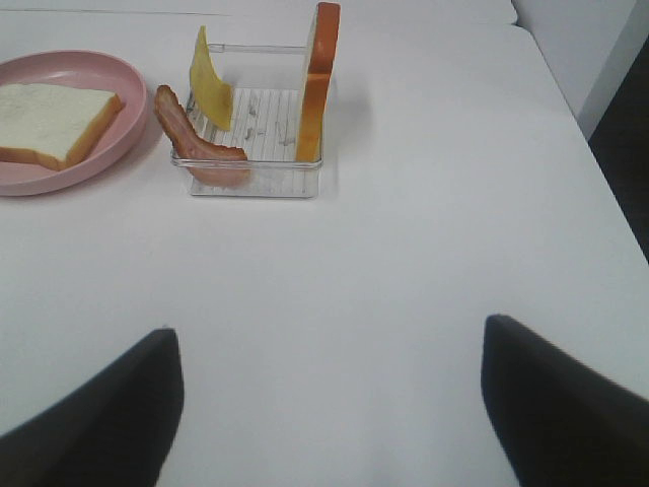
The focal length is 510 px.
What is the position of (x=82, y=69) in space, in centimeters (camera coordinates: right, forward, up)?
(-27.0, 57.0, 17.3)

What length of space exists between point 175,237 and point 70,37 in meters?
0.36

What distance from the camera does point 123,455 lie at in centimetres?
8.8

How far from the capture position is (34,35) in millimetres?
635

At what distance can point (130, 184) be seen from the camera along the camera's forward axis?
1.574 feet

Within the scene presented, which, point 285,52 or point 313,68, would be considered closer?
point 313,68

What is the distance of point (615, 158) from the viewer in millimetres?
588

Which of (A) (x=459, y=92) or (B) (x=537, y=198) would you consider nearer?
(B) (x=537, y=198)

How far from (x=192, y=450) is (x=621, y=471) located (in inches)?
12.14

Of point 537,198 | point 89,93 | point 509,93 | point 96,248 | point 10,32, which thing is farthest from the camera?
point 10,32

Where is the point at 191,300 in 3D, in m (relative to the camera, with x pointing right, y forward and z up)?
(-0.105, 0.400, -0.059)

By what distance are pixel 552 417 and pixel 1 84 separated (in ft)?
2.05

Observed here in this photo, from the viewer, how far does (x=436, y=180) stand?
1.611 feet

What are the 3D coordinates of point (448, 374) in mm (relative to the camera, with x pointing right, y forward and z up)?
(89, 365, -107)

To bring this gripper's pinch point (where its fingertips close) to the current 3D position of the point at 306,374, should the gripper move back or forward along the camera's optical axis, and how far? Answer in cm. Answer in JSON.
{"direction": "forward", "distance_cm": 24.1}

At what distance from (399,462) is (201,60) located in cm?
40.5

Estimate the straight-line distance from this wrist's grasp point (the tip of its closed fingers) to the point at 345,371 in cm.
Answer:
25.5

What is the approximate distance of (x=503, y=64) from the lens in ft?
2.03

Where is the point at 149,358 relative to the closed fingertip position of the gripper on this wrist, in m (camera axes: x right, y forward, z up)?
(-0.034, -0.020, 0.005)

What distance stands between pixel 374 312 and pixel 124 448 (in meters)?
0.32

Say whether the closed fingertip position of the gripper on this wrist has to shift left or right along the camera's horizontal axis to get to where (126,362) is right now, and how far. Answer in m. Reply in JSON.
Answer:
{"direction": "left", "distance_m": 0.038}

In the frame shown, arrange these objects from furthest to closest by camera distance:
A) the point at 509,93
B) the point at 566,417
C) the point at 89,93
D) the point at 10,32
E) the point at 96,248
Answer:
the point at 10,32, the point at 509,93, the point at 89,93, the point at 96,248, the point at 566,417

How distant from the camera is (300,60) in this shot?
1.828 feet

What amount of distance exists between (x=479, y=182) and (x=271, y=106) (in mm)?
238

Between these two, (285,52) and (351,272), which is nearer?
(351,272)

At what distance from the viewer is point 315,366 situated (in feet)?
1.20

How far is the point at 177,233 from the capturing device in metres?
0.44
